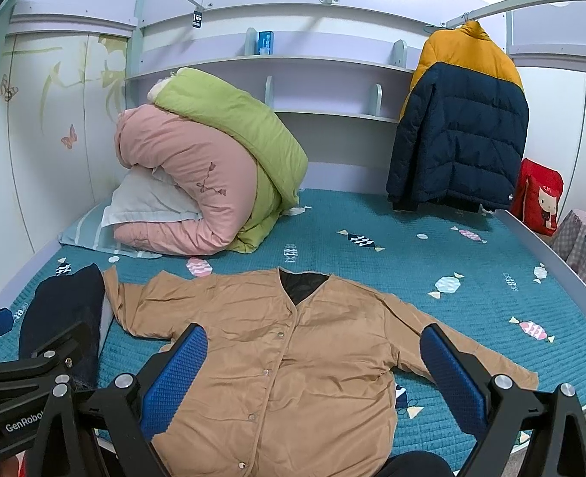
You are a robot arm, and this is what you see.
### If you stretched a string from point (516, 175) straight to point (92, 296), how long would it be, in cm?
about 143.7 cm

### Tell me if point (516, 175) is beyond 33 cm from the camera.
yes

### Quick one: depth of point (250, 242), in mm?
about 803 mm

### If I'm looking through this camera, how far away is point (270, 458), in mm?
about 281 mm

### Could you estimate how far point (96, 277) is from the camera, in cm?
about 50.5 cm

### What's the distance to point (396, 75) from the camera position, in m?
about 0.952 m

